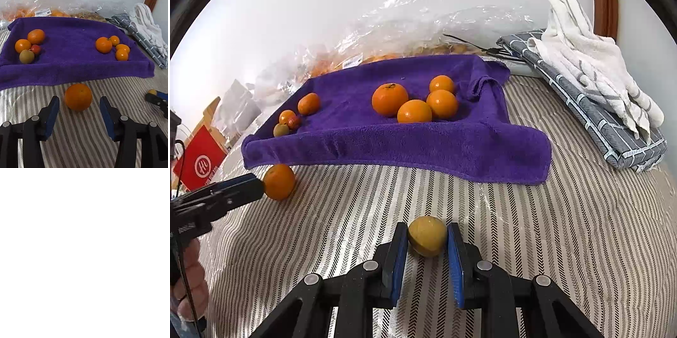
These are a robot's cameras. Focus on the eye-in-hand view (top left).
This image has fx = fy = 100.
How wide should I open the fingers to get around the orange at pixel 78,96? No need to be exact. 39 millimeters
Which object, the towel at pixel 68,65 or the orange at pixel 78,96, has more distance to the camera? The towel
